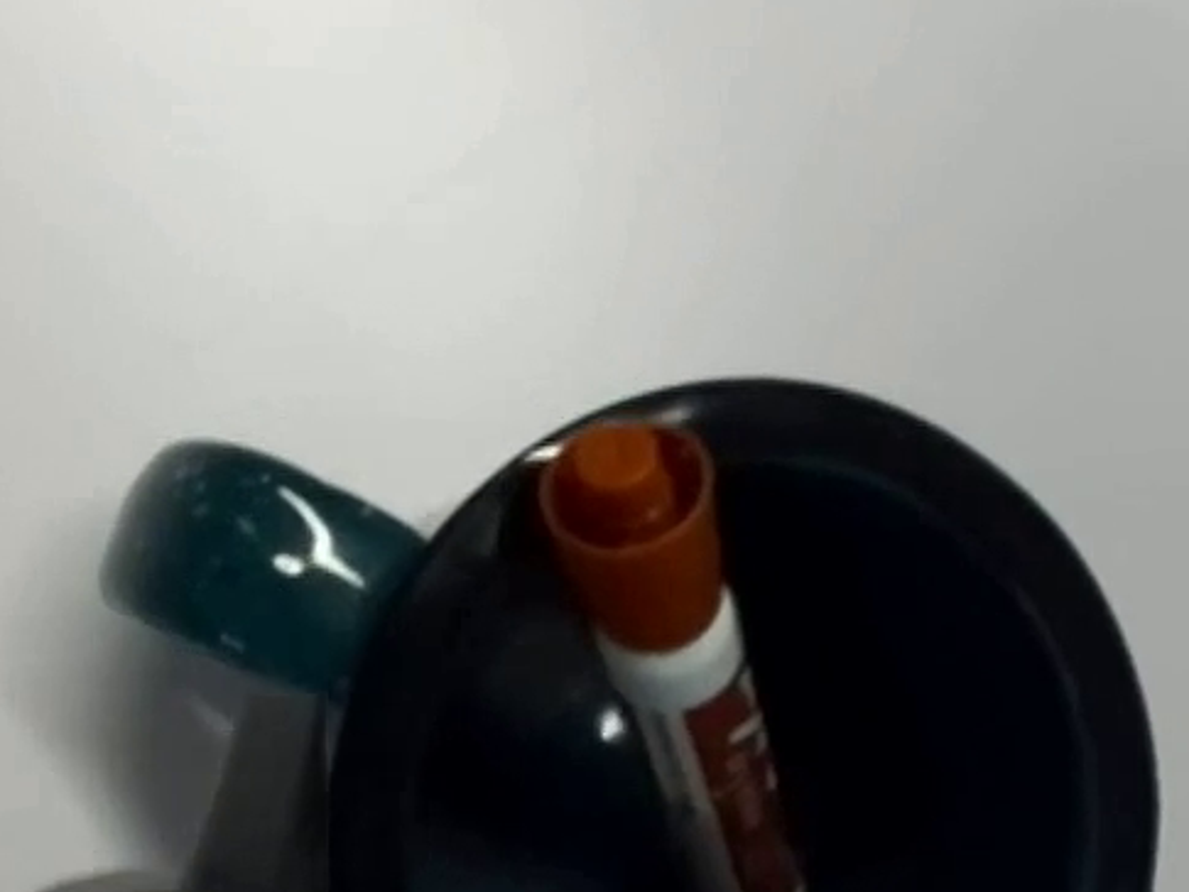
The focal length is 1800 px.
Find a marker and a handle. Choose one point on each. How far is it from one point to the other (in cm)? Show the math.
Marker: at (707, 726), depth ≈ 21.8 cm
Handle: at (253, 562), depth ≈ 21.7 cm
Difference across the image ≈ 5.8 cm
Depth difference = 21.8 − 21.7 = 0.1 cm
Total distance = √(difference across the image² + depth difference²) = √(5.8² + 0.1²) = 5.8 cm
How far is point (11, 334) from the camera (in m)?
0.278
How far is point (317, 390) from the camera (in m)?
0.286
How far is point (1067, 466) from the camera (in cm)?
30.9
